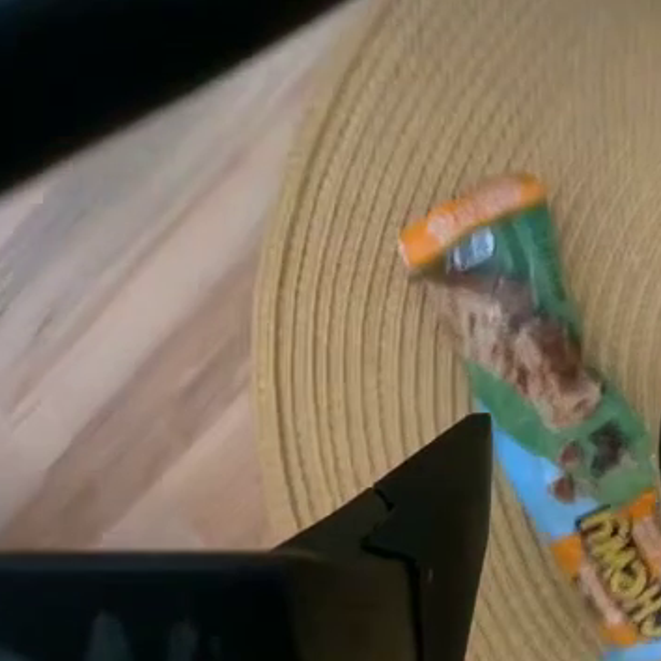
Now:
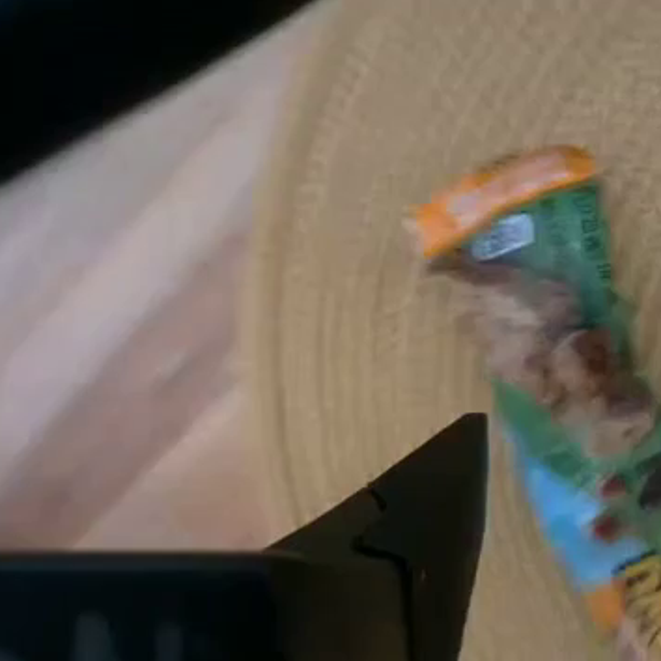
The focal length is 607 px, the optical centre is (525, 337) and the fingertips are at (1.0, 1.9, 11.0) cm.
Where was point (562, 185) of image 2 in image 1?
[520, 205]
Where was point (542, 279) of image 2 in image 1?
[504, 280]
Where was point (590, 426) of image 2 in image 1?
[548, 400]
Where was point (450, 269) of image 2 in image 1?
[431, 277]
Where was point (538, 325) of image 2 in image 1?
[502, 317]
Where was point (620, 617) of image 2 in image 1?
[580, 564]
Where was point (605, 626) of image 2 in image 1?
[569, 573]
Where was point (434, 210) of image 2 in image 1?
[418, 231]
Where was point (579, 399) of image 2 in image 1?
[537, 377]
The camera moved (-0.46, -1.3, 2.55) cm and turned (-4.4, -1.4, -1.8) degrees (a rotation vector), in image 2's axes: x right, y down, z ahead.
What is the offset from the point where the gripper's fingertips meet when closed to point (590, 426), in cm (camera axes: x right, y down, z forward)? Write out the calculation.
Same point in image 1: (548, 400)
Lens distortion: small
Without the rotation = (548, 400) rotated by (4.4, 1.4, 1.8) degrees = (561, 354)
Disparity in y = 354 - 426 = -72 px
Pixels from centre = 354 - 337 = 17 px
Depth = (focal length * move down - pixels from centre * move ahead) / disparity = (607 * (-1.3) - 17 * 2.55) / (-72) = (-789.1 - 43.35) / (-72) = -832.45 / (-72) = 11.6 cm
Right of the camera = (x - centre x) * depth / focal length = (590 - 525) * 11.6 / 607 = 1.2 cm
Down from the camera = (y - centre y) * depth / focal length = (426 - 337) * 11.6 / 607 = 1.7 cm
Offset = (right, down, depth) - fingertips = (1.2, 1.7, 11.6) - (1.0, 1.9, 11.0) = (0.2, -0.2, 0.6) cm
Is that point where the fingertips would close? maybe
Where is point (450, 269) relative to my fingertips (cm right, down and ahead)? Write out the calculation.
Same point in image 1: (431, 277)
Lens distortion: small
Without the rotation = (431, 277) rotated by (4.4, 1.4, 1.8) degrees = (448, 227)
Disparity in y = 227 - 269 = -42 px
Pixels from centre = 227 - 337 = -110 px
Depth = (focal length * move down - pixels from centre * move ahead) / disparity = (607 * (-1.3) - (-110) * 2.55) / (-42) = (-789.1 - (-280.5)) / (-42) = -508.6 / (-42) = 12.1 cm
Right of the camera = (x - centre x) * depth / focal length = (450 - 525) * 12.1 / 607 = -1.5 cm
Down from the camera = (y - centre y) * depth / focal length = (269 - 337) * 12.1 / 607 = -1.4 cm
Offset = (right, down, depth) - fingertips = (-1.5, -1.4, 12.1) - (1.0, 1.9, 11.0) = (-2.5, -3.3, 1.1) cm
Is that point where the fingertips would close? no
